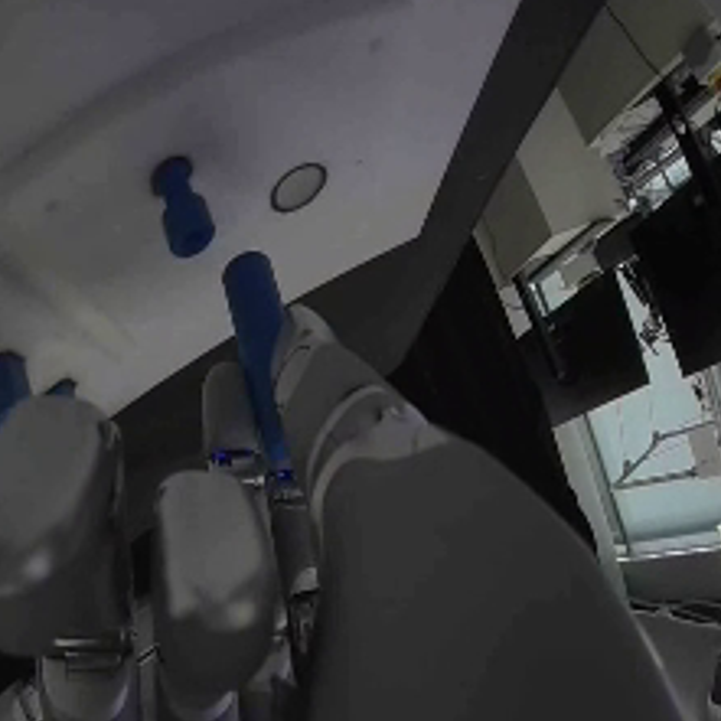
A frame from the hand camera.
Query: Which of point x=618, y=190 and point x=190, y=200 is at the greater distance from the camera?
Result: Point x=618, y=190.
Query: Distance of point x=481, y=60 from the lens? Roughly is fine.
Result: Roughly 16 centimetres.
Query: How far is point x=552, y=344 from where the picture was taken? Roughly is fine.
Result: Roughly 147 centimetres.
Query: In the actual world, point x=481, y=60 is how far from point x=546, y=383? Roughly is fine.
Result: Roughly 155 centimetres.
